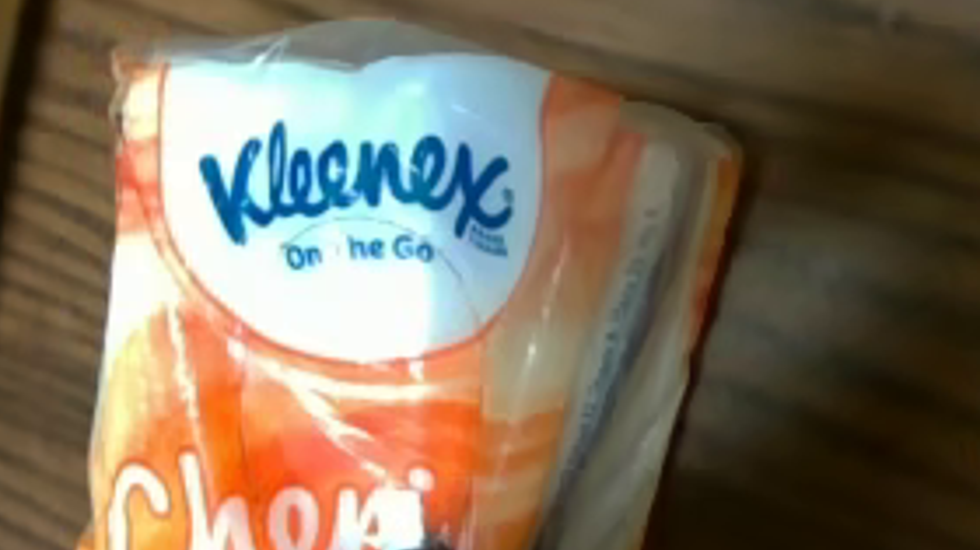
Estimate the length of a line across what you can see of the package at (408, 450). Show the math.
True size ≈ 4.9 cm
Edges: (100, 408), (652, 484)
Size in pixels = √((652 - 100)² + (484 - 408)²) = 557 px
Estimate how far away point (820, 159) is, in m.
0.102
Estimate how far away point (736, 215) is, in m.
0.105
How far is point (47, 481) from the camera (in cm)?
13.4
